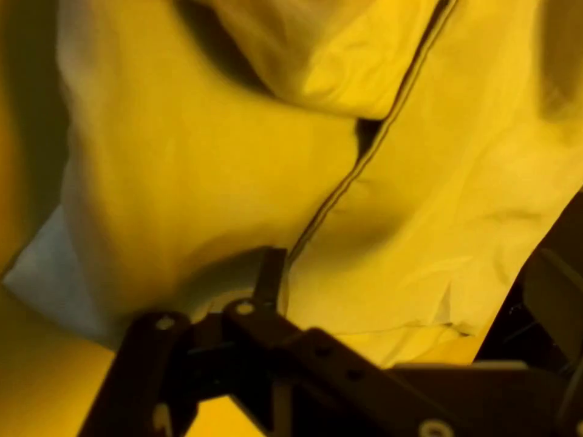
depth to the spot at (521, 88):
0.199 meters
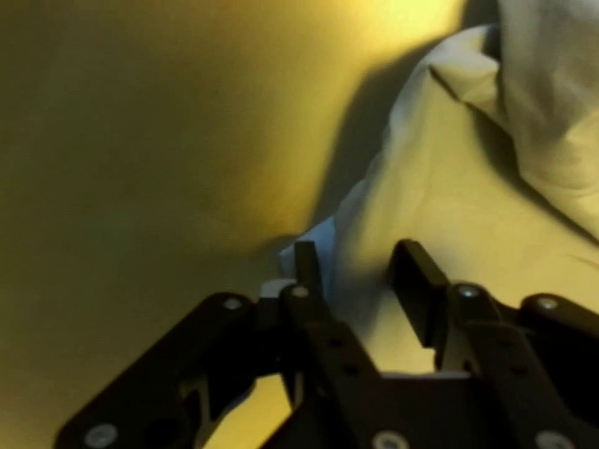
depth to the spot at (269, 402):
0.203 meters
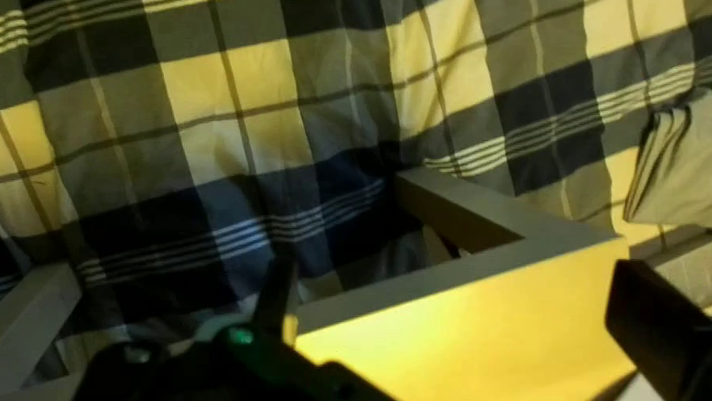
depth to the spot at (635, 28):
0.649 meters
